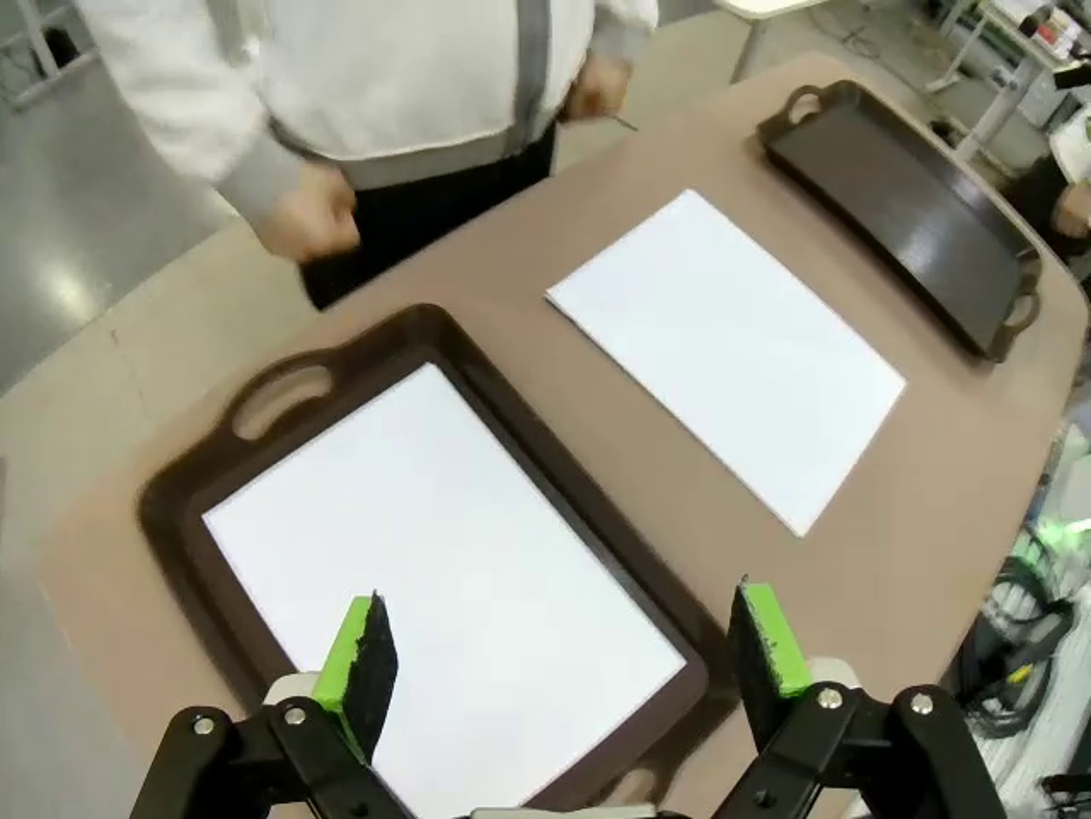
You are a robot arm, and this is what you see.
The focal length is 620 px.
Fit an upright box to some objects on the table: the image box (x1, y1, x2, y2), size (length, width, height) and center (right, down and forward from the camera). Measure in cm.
1. dark brown tray: [138, 305, 735, 810], [41.2, 29.4, 1.9], [-8.5, 12.7, 40.0] cm

